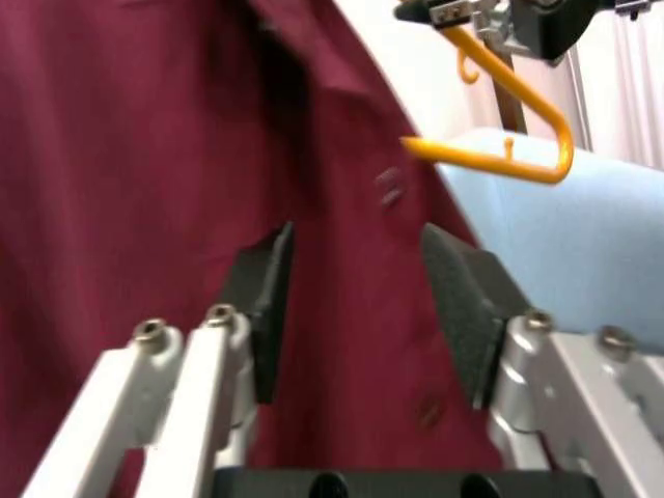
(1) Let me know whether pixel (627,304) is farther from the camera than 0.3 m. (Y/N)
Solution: Y
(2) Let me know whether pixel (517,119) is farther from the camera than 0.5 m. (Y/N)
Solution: Y
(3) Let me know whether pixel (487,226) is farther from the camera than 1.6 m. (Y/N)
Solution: N
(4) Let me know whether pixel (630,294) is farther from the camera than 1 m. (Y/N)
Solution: N
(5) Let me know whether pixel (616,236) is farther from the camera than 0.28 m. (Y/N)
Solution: Y
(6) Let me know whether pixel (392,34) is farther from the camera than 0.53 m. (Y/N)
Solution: Y
